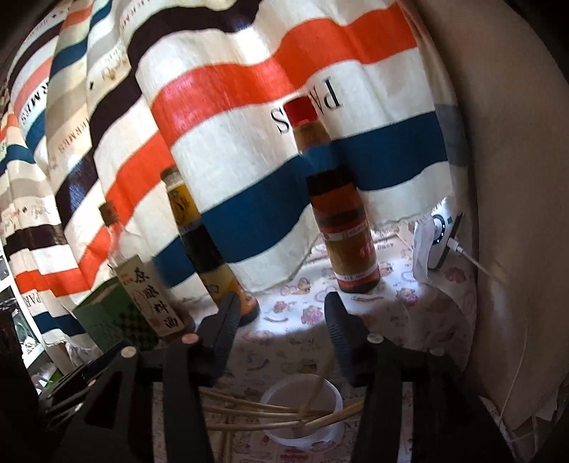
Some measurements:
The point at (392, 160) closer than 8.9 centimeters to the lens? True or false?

false

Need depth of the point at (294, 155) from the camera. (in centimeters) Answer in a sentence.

Looking through the camera, the point at (294, 155) is about 25.0 centimeters away.

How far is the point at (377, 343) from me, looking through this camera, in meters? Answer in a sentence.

In camera coordinates, the point at (377, 343) has a depth of 0.074 meters.

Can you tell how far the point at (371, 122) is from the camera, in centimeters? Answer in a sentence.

From the viewpoint of this photo, the point at (371, 122) is 18.0 centimeters away.

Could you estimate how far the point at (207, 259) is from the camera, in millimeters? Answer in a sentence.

From the viewpoint of this photo, the point at (207, 259) is 269 millimeters away.

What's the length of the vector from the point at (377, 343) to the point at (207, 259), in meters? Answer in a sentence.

The segment joining the point at (377, 343) and the point at (207, 259) has a length of 0.238 meters.

